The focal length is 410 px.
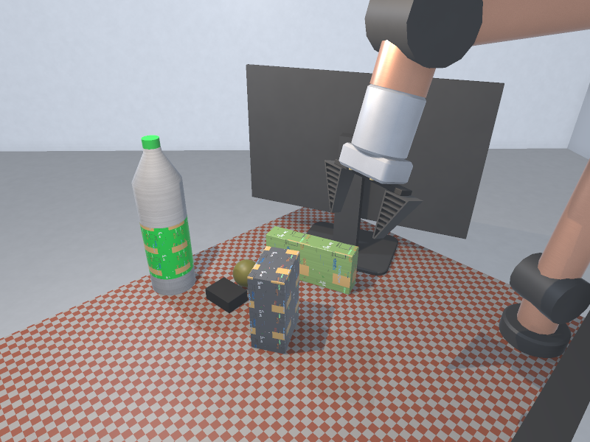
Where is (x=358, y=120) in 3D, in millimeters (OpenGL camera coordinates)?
(70, 111, -446)

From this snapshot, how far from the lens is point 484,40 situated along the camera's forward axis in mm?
420

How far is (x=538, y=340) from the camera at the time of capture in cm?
66.8

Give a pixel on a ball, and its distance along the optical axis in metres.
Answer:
[243, 272], 0.807 metres

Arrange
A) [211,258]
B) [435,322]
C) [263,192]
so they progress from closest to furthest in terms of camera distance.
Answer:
[435,322]
[211,258]
[263,192]

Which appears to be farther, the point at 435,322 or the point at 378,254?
the point at 378,254

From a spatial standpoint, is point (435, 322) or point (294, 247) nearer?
point (435, 322)

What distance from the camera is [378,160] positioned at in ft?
1.418

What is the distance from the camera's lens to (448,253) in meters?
2.068

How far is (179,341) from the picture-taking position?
0.706 m

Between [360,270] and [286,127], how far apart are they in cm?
35.3

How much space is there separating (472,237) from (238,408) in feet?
6.356

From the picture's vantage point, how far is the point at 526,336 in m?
0.677

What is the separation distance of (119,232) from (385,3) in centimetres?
212.2

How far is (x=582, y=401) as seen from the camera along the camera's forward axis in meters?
0.214

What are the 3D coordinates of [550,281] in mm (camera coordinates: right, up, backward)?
(400, -94, -636)

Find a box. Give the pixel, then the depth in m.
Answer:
(226, 295), 0.775 m

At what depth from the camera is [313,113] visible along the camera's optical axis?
2.800 feet

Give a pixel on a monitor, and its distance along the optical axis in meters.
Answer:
(326, 119), 0.849 meters

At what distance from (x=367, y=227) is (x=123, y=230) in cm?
164.2
